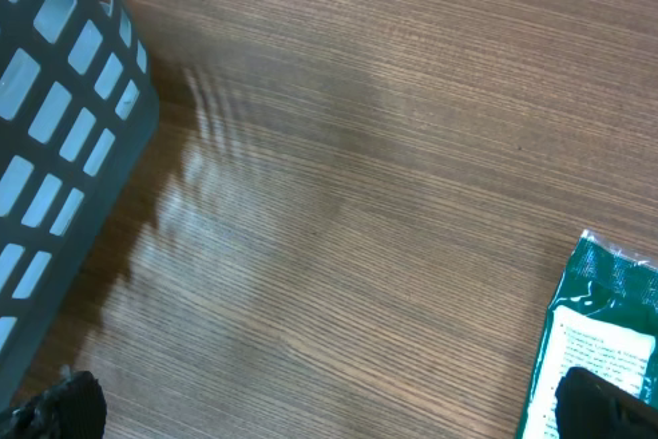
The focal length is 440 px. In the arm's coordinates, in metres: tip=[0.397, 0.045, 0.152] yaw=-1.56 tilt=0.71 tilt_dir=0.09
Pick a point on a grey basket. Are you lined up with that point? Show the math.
Grey basket: pixel (31, 99)
Spot straight below the gripper: (348, 369)
Offset right in the image ~ -0.130 m
Offset up in the image ~ 0.111 m
Image right, in the arm's axes = (cos(yaw), sin(yaw)) = (cos(-1.56), sin(-1.56)) = (0.011, -1.000)
Image up, in the arm's axes = (-sin(yaw), cos(yaw)) = (1.000, 0.011)
Move = offset right * image right + offset up * image up = -0.130 * (0.011, -1.000) + 0.111 * (1.000, 0.011) = (0.110, 0.131) m
New position = tip + move = (0.397, 0.045) + (0.110, 0.131) = (0.507, 0.176) m
Length of the move = sqrt(0.110**2 + 0.131**2) = 0.171 m
Lined up (within 0.02 m)? 0.171 >= 0.02, so no
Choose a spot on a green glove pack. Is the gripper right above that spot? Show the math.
Green glove pack: pixel (646, 325)
Spot straight below the gripper: (348, 369)
Offset right in the image ~ 0.163 m
Offset up in the image ~ 0.025 m
Image right, in the arm's axes = (cos(yaw), sin(yaw)) = (cos(-1.56), sin(-1.56)) = (0.011, -1.000)
Image up, in the arm's axes = (-sin(yaw), cos(yaw)) = (1.000, 0.011)
Move = offset right * image right + offset up * image up = 0.163 * (0.011, -1.000) + 0.025 * (1.000, 0.011) = (0.027, -0.163) m
New position = tip + move = (0.397, 0.045) + (0.027, -0.163) = (0.424, -0.118) m
Length of the move = sqrt(0.027**2 + (-0.163)**2) = 0.165 m
Lined up (within 0.02 m)? 0.165 >= 0.02, so no
